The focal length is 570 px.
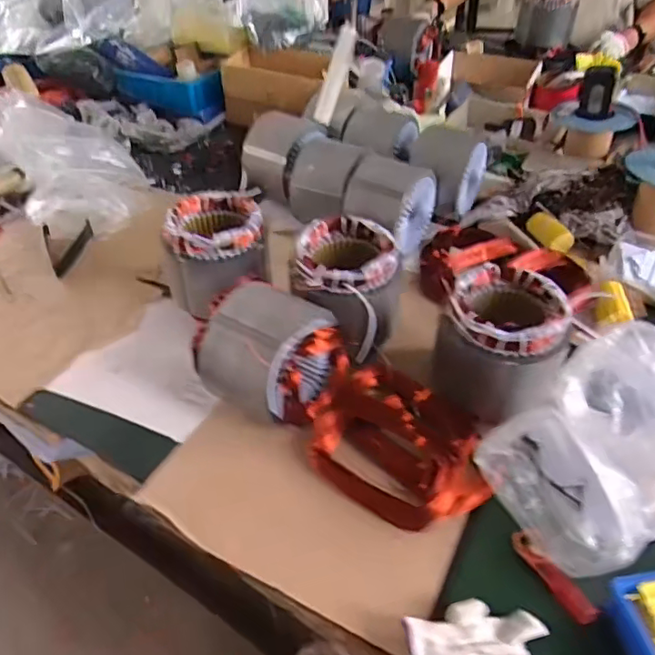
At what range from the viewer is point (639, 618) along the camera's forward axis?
20.74 inches

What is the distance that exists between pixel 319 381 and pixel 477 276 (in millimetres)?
248

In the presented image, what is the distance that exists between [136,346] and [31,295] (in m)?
0.247

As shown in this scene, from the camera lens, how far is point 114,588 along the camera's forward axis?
1.369 meters

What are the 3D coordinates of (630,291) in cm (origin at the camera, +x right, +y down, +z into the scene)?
(49.6, -5.9, 93.4)

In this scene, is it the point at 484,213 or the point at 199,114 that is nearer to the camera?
the point at 484,213

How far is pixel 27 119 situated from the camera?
116.7cm

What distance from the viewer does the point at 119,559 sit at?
142.1cm

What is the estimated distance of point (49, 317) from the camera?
3.052 feet

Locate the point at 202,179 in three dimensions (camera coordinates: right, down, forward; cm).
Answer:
(-28.0, -33.1, 128.0)

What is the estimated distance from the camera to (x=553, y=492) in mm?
669

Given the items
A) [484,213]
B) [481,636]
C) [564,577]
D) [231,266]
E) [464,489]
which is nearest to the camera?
[481,636]

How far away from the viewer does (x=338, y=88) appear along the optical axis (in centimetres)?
113.2

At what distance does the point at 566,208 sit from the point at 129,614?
1.293 metres

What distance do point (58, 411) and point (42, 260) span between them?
14.50 inches

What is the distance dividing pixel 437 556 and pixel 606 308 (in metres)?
0.491

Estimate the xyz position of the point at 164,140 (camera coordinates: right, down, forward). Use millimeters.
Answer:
(-394, -451, 1378)

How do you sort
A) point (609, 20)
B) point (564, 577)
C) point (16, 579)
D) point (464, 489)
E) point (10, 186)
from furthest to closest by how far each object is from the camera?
point (609, 20) → point (16, 579) → point (10, 186) → point (464, 489) → point (564, 577)

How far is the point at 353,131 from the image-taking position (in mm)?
1150

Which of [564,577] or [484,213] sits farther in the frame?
[484,213]

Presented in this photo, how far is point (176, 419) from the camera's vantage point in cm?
77.4

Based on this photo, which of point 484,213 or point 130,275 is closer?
point 130,275

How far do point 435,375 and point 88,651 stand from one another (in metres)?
1.065
